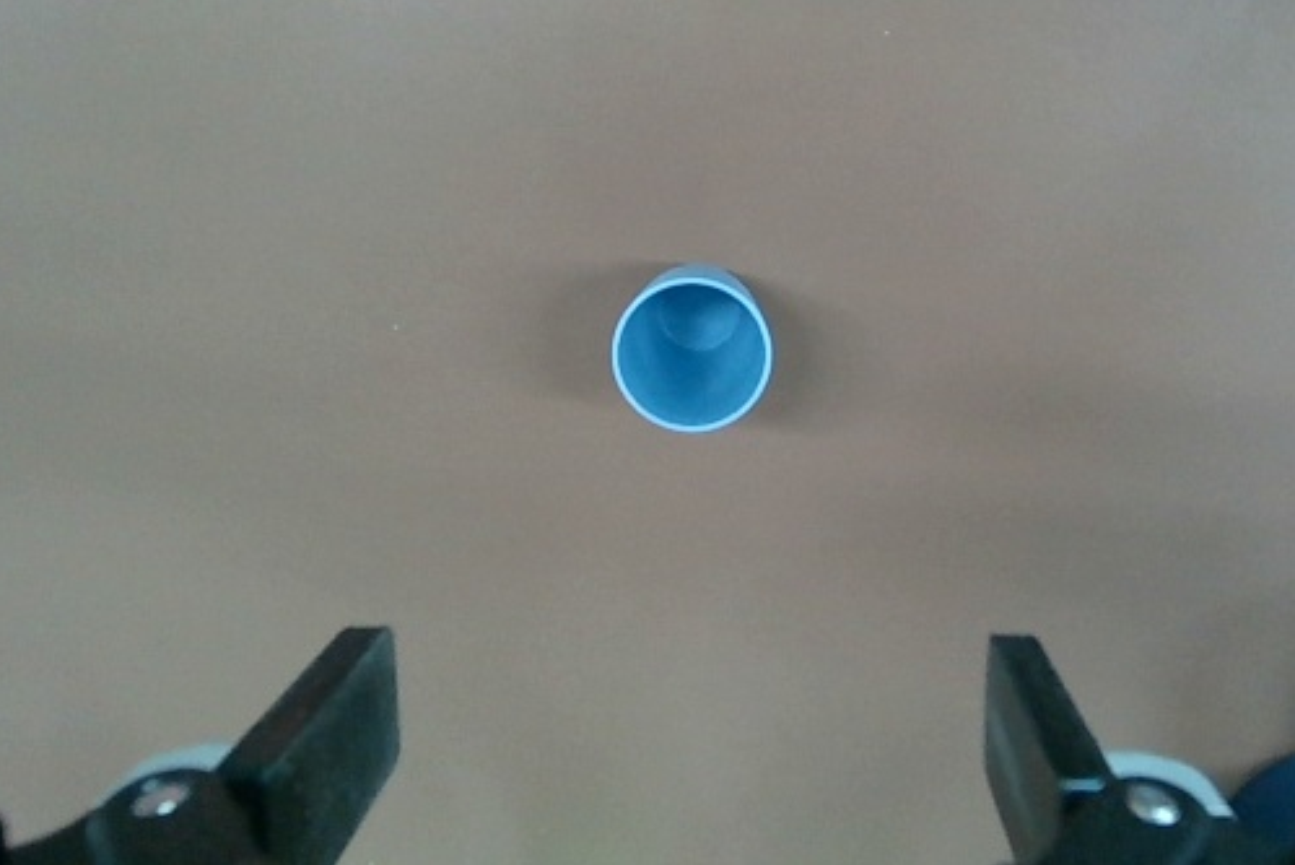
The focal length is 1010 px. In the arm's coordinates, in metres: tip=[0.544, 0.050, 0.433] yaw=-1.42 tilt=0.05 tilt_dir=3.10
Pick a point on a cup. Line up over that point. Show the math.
Cup: pixel (694, 338)
Spot straight below the gripper: (745, 296)
Gap right in the image: about -0.032 m
Gap up in the image: about -0.038 m
Image right, in the arm's axes = (cos(yaw), sin(yaw)) = (cos(-1.42), sin(-1.42)) = (0.150, -0.989)
Image up, in the arm's axes = (-sin(yaw), cos(yaw)) = (0.989, 0.150)
Move = gap right * image right + gap up * image up = -0.032 * (0.150, -0.989) + (-0.038) * (0.989, 0.150) = (-0.042, 0.026) m
Target = tip + move = (0.544, 0.050) + (-0.042, 0.026) = (0.502, 0.076) m
Distance to move = sqrt((-0.042)^2 + 0.026^2) = 0.049 m
Lined up to begin with (within 0.02 m)? 0.049 >= 0.02, so no
